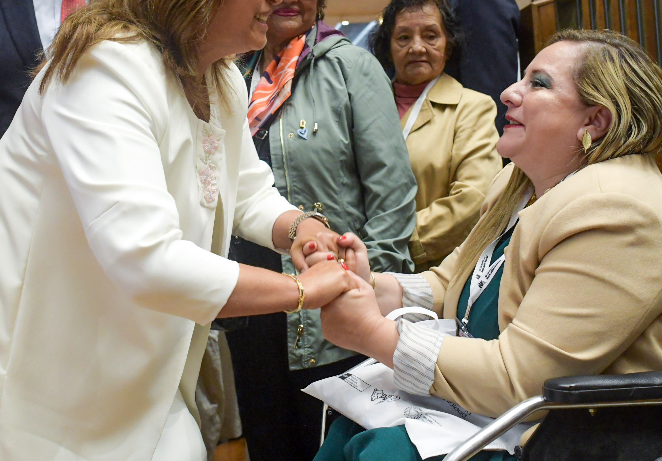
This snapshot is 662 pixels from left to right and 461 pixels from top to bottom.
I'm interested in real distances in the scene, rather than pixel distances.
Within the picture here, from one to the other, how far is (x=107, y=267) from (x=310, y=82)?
1.09 meters

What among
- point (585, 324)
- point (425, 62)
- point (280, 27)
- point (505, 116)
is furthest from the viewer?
point (425, 62)

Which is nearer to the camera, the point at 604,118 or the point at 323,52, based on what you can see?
the point at 604,118

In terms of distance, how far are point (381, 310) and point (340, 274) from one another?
1.31ft

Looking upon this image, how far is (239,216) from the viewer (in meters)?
1.58

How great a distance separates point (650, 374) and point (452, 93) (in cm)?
146

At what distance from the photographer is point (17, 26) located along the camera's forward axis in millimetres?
1784

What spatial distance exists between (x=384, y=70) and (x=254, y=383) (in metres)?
1.12

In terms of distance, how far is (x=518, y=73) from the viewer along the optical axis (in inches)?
114

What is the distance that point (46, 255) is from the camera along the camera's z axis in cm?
114

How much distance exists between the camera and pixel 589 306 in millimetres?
1148

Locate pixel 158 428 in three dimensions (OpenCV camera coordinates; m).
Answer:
(-0.25, 0.29, 1.19)

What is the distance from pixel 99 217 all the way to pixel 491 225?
2.64 feet

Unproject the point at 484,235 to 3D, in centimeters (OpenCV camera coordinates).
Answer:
(31, 1, 155)

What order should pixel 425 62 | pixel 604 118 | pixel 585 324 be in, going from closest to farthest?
1. pixel 585 324
2. pixel 604 118
3. pixel 425 62

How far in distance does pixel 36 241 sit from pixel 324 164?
0.91m

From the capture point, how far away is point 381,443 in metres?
1.18

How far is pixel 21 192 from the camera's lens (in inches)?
45.9

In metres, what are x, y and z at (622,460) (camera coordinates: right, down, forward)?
(0.41, 0.32, 1.09)

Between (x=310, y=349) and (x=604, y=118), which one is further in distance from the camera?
(x=310, y=349)

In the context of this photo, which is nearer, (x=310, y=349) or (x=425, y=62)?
(x=310, y=349)

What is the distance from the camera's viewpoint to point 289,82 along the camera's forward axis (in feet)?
6.52

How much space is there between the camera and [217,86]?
4.42 ft
